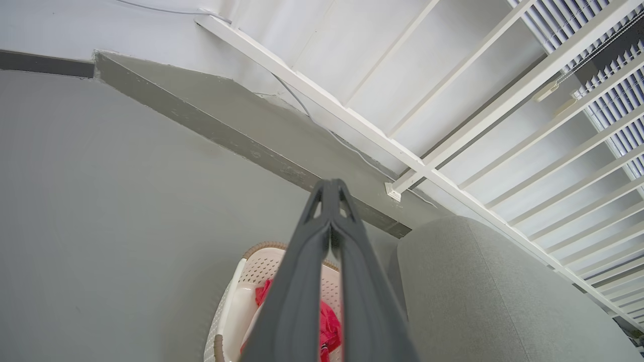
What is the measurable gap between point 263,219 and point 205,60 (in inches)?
19.90

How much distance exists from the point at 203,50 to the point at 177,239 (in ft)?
1.74

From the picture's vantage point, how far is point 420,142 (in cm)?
110.3

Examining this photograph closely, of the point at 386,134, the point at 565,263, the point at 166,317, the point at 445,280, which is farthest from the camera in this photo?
the point at 565,263

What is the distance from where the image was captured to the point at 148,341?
0.36m

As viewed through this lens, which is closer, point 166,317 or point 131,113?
point 166,317

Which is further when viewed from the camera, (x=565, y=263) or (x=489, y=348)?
(x=565, y=263)

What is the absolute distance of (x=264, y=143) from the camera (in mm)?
712

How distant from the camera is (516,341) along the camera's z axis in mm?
401

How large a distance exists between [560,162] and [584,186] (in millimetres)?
183

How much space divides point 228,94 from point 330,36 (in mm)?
402

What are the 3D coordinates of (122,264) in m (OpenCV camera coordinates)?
(-0.338, 0.154, 0.403)

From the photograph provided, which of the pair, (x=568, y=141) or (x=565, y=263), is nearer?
(x=568, y=141)

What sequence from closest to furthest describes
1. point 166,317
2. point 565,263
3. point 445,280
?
point 166,317 → point 445,280 → point 565,263

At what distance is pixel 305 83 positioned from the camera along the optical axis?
2.339 feet

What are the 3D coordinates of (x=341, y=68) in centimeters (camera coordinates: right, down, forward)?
(7.7, -39.4, 91.7)

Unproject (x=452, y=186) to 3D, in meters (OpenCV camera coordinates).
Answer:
(0.496, 0.049, 0.927)

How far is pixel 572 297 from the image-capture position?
549mm

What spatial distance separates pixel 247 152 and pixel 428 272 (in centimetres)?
57.3

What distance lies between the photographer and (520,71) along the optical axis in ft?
2.89

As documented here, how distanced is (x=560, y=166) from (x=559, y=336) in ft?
2.23

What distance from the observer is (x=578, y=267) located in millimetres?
1183

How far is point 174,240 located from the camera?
47.8 cm
